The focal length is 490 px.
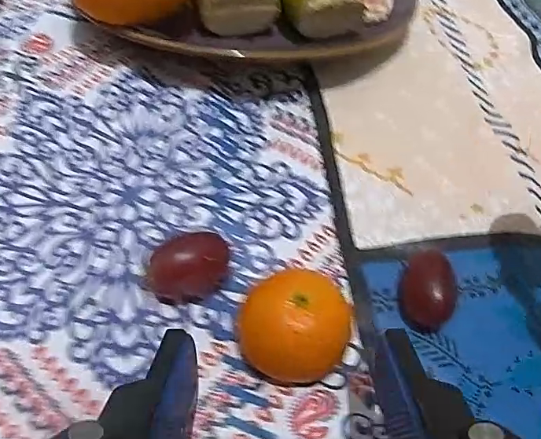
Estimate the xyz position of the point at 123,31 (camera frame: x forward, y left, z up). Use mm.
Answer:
(191, 64, 81)

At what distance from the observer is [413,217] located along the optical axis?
0.18m

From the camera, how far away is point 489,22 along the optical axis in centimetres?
28.3

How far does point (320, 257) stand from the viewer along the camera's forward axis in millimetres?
168

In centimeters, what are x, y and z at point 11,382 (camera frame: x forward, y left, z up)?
(12.7, 8.0, -5.0)

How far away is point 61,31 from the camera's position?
0.21m

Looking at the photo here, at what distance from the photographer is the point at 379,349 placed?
0.11 m

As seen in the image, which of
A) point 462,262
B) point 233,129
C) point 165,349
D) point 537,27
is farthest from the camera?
point 537,27

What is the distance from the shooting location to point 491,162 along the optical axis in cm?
21.0

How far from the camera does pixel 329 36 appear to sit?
216 millimetres

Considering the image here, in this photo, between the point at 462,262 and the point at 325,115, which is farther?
the point at 325,115

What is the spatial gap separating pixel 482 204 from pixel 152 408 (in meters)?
0.16

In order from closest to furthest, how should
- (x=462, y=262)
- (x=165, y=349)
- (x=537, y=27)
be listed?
(x=165, y=349) < (x=462, y=262) < (x=537, y=27)

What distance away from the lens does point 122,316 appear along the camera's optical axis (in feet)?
0.48

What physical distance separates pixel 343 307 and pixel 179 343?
0.05 meters

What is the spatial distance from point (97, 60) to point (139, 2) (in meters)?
0.04

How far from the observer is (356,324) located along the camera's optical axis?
0.16 meters

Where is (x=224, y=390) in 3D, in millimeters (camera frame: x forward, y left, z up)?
(135, 14, -50)

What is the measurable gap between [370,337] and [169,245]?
0.07 meters

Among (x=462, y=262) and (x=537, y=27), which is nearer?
(x=462, y=262)

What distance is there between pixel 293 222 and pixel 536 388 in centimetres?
10.8

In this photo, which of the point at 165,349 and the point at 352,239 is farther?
the point at 352,239

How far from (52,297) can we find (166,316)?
39 millimetres
